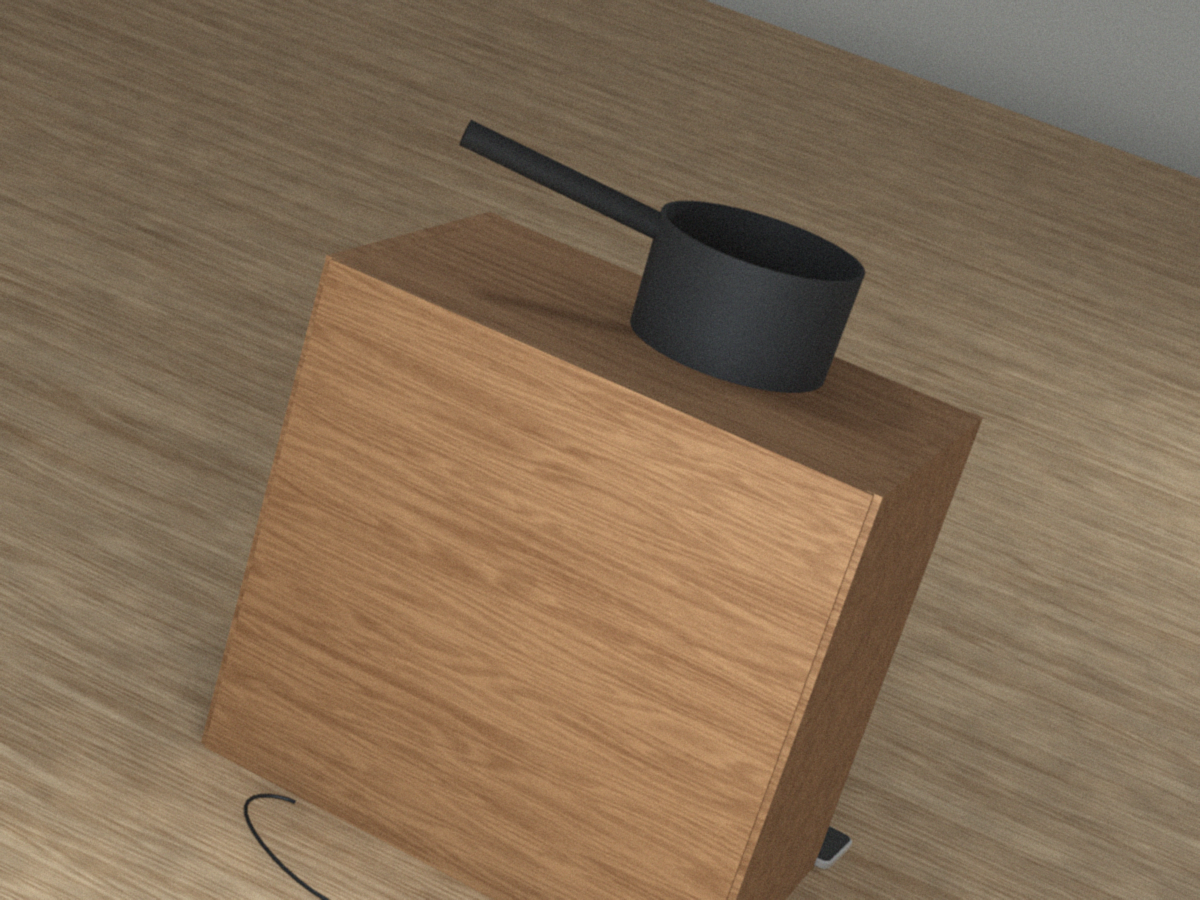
Straight-line distance, the spot at pixel (x=588, y=107) to the pot at (x=711, y=287): 2.97 m.
The spot at pixel (x=1011, y=824) and the spot at pixel (x=217, y=68) sit about 2.39 m from each other.
A straight line from the spot at pixel (x=519, y=677) to the spot at pixel (x=784, y=666) would be 0.22 m long.
